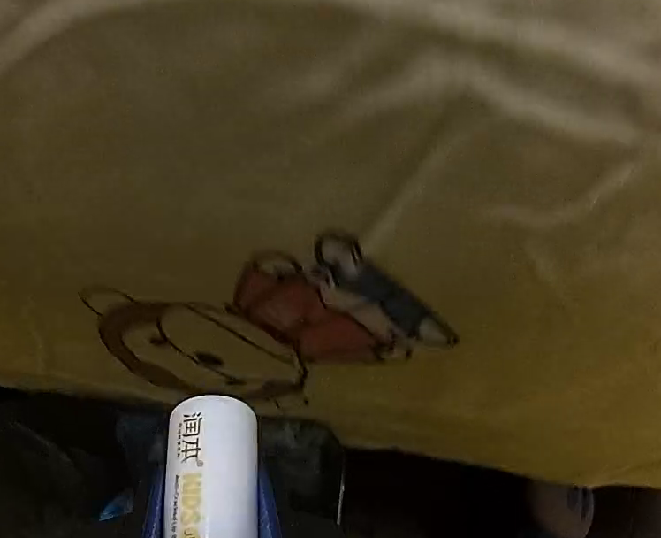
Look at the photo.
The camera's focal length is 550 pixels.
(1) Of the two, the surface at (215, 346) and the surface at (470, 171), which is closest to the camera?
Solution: The surface at (470, 171).
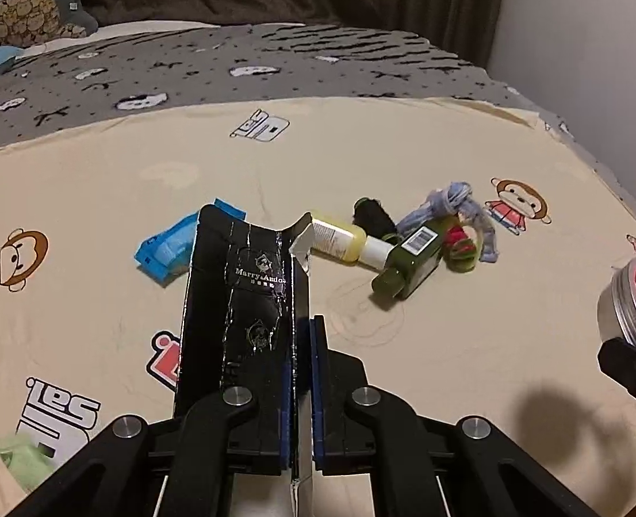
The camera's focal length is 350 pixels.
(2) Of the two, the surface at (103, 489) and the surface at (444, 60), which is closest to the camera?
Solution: The surface at (103, 489).
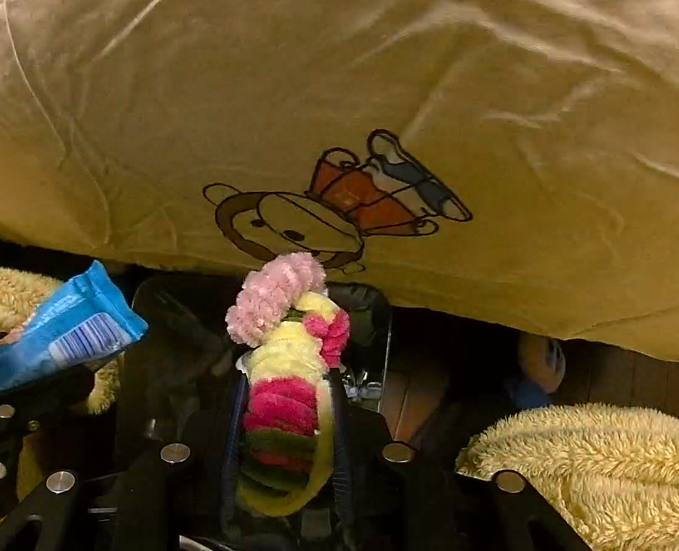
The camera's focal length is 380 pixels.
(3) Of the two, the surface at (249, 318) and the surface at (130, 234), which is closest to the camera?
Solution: The surface at (249, 318).
